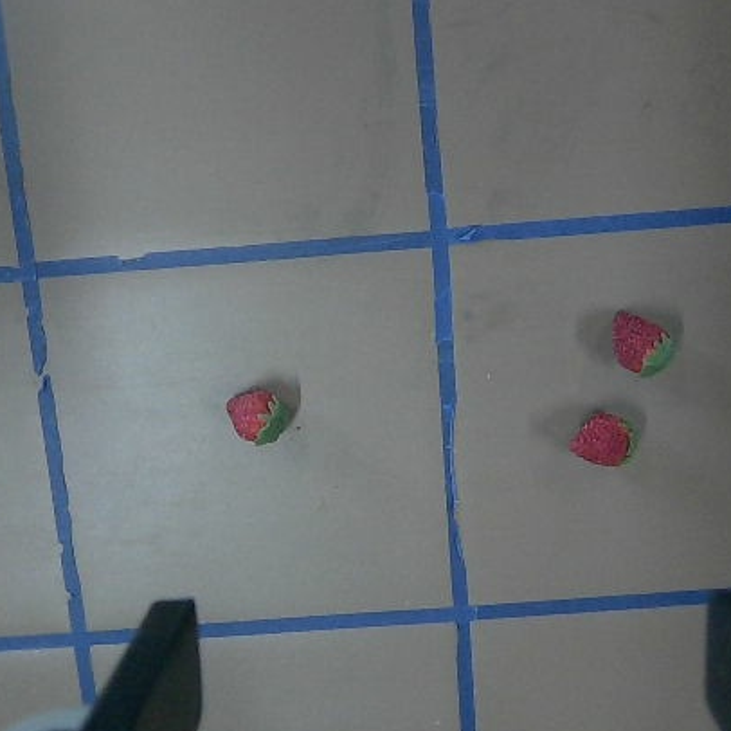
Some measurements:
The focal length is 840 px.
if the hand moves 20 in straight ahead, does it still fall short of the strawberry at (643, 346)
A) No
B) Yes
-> A
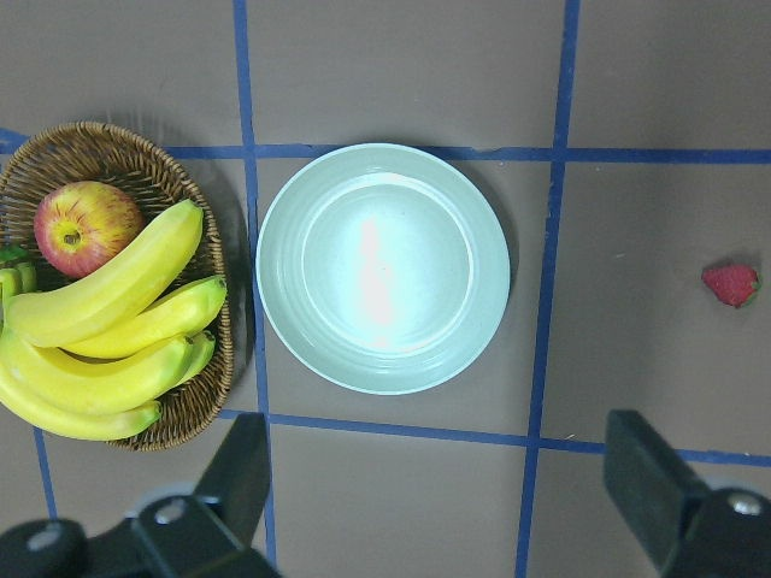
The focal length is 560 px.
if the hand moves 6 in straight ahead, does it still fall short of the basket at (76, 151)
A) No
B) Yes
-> B
